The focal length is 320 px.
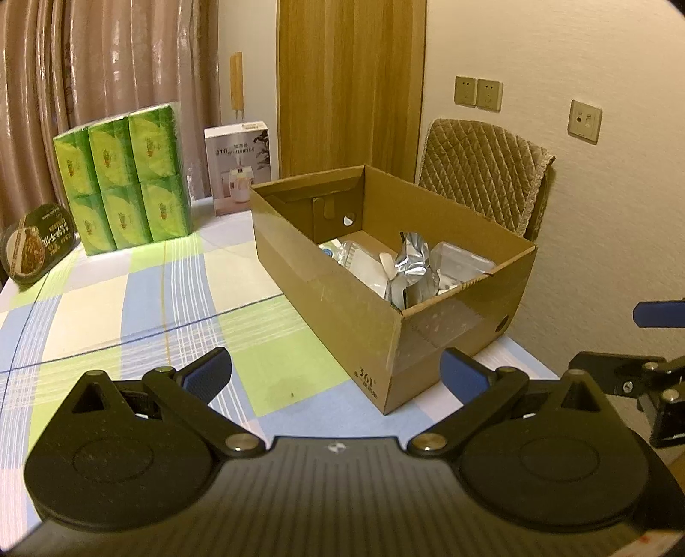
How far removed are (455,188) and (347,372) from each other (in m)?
0.719

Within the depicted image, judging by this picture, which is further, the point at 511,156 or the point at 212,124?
the point at 212,124

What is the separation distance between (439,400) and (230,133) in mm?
593

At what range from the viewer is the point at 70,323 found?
36.4 cm

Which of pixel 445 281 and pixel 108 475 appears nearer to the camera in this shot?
pixel 108 475

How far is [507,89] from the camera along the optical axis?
2.194 feet

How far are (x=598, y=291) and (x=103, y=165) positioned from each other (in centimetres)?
112.7

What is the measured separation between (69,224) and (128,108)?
3.072ft

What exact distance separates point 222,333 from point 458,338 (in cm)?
27.7

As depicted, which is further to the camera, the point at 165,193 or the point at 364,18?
the point at 364,18

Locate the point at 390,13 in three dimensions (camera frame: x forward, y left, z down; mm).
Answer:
(713, -155, -777)

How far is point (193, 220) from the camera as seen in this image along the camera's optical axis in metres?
0.647

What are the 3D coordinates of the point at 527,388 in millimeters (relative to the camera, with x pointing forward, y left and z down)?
(82, -58, 35)

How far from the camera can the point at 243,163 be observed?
24.44 inches

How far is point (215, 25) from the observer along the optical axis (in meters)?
1.087

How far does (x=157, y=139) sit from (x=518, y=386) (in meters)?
0.600

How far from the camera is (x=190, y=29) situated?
1.021m

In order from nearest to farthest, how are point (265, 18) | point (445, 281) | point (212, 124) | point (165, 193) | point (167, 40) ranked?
point (445, 281)
point (165, 193)
point (265, 18)
point (167, 40)
point (212, 124)

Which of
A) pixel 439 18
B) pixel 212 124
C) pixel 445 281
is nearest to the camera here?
pixel 445 281

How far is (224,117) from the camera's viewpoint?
126.1cm

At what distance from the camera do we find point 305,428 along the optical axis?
0.905ft

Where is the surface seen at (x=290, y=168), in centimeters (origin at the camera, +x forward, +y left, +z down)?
(83.8, 13.0, -28.9)

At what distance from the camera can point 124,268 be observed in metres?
0.490
